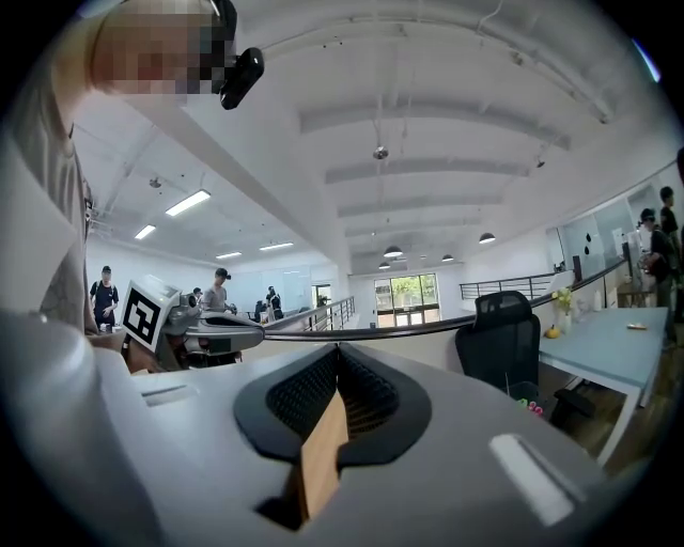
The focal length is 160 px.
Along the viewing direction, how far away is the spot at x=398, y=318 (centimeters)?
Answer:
654.2 centimeters from the camera.
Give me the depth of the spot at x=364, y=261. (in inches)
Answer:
It's roughly 266.5 inches from the lens.
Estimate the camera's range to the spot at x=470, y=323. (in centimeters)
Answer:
I'd estimate 72.5 centimeters.
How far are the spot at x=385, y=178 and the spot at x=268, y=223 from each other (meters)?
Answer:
About 3.903 meters apart.
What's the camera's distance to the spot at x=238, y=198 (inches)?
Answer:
133.2 inches or so.
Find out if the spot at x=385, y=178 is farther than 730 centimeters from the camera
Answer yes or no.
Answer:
No
